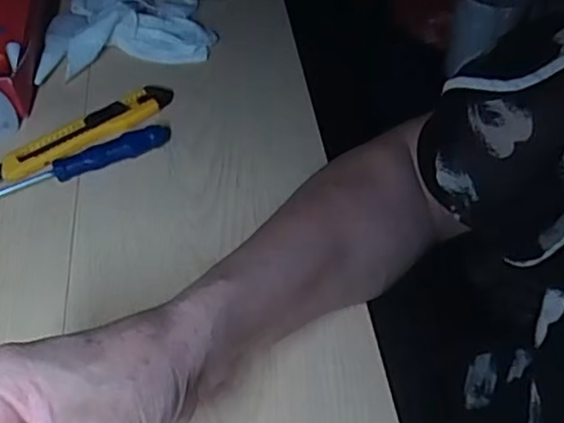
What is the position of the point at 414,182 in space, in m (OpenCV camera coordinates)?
(0.083, -0.019, 0.401)

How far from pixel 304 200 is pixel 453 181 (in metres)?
0.09

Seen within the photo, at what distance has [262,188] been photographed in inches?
19.32

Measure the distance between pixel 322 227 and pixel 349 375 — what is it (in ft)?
0.32

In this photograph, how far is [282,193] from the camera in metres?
0.48

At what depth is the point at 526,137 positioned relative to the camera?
35.0cm

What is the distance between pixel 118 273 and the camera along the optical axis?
43.2 centimetres

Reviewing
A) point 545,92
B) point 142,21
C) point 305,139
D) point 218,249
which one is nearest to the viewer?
point 545,92

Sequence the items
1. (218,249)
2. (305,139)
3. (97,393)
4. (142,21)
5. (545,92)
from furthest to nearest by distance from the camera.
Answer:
(142,21)
(305,139)
(218,249)
(545,92)
(97,393)

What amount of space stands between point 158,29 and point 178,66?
45 mm

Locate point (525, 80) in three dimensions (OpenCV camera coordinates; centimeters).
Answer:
(13.3, -7.2, 34.9)

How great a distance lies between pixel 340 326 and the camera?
404 millimetres

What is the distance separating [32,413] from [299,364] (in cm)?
17.3

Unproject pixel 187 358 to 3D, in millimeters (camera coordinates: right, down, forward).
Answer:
(-42, 64, 281)

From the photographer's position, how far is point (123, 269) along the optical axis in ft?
1.42

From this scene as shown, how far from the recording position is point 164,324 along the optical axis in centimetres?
28.5

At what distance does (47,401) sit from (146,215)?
0.681 feet

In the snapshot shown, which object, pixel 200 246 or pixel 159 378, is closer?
pixel 159 378

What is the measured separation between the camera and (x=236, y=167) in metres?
0.50

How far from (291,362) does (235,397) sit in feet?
0.13

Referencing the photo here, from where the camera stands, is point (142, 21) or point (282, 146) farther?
point (142, 21)

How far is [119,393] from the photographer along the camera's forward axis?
10.20 inches
